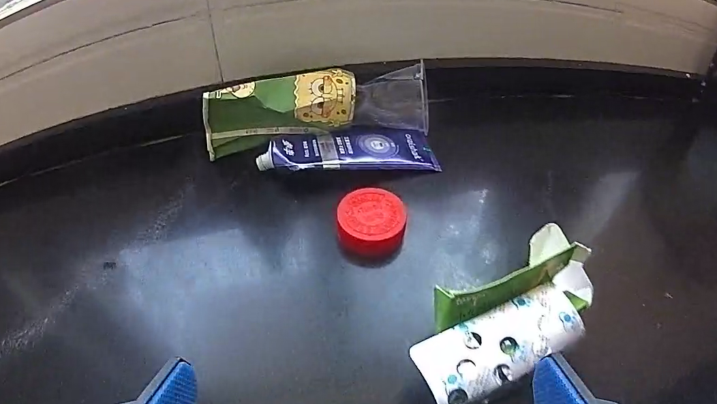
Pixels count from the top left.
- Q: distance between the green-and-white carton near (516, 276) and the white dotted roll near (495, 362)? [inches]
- 2.0 inches
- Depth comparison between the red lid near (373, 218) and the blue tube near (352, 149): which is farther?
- the blue tube
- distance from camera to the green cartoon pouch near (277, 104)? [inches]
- 12.6 inches
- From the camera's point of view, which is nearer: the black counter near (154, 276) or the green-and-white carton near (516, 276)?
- the green-and-white carton
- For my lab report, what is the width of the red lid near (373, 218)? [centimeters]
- 4.9 centimeters
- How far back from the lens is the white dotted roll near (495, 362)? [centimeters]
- 20.6 centimeters
